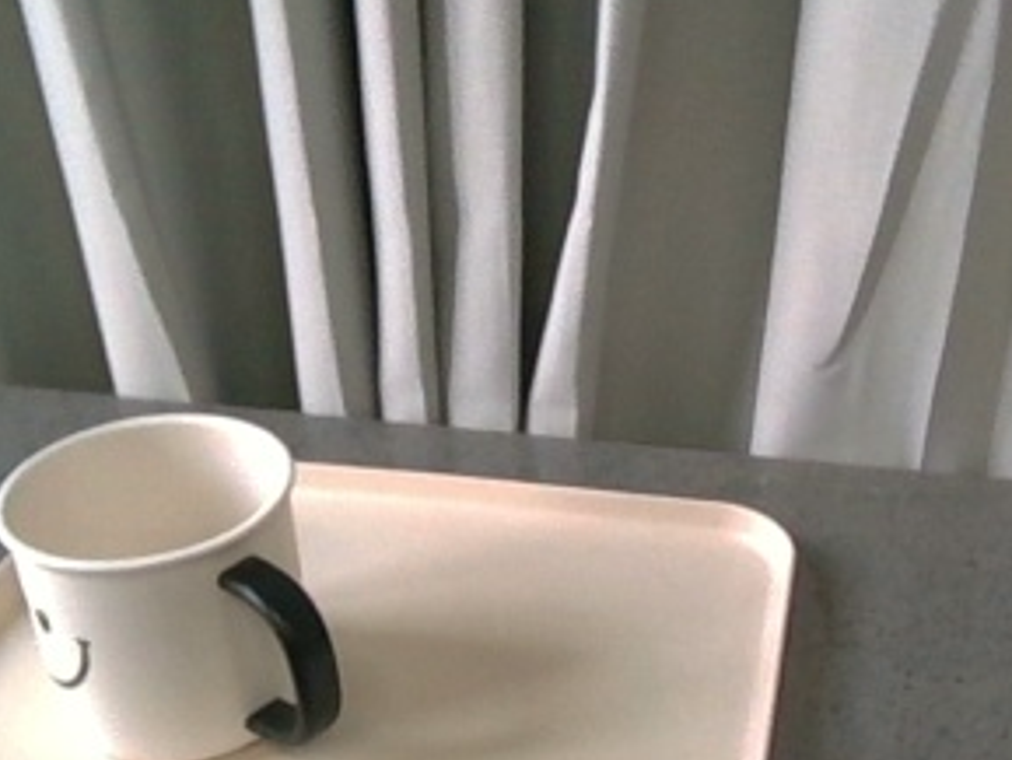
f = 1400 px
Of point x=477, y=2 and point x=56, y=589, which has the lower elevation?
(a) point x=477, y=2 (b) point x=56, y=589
(b)
